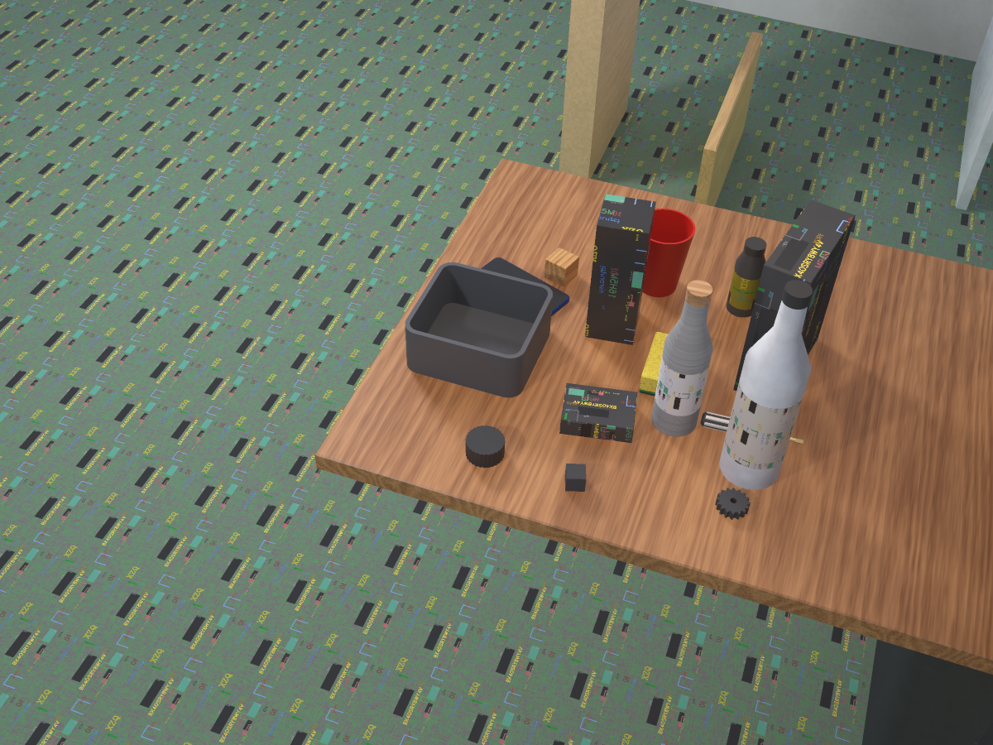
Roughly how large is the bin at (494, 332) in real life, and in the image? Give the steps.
True size ≈ 18.7 cm
Edges: (412, 310), (544, 346)
Apparent size = sqrt((544 - 412)^2 + (346 - 310)^2) = 137 px
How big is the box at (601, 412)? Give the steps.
True size ≈ 9.3 cm
Edges: (563, 408), (634, 417)
Apparent size = sqrt((634 - 563)^2 + (417 - 408)^2) = 72 px
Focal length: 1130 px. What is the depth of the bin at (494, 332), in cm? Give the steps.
Distance = focal length * true size / apparent size = 1130 * 18.7 / 137 = 154.2 cm
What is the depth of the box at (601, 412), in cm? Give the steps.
Distance = focal length * true size / apparent size = 1130 * 9.3 / 72 = 146.0 cm
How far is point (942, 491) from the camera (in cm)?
143.2
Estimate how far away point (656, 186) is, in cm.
343.2
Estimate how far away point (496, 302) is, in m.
1.629
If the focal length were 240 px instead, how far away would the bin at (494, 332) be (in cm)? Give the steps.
Distance = focal length * true size / apparent size = 240 * 18.7 / 137 = 32.8 cm
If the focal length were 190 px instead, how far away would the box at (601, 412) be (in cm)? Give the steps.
Distance = focal length * true size / apparent size = 190 * 9.3 / 72 = 24.5 cm
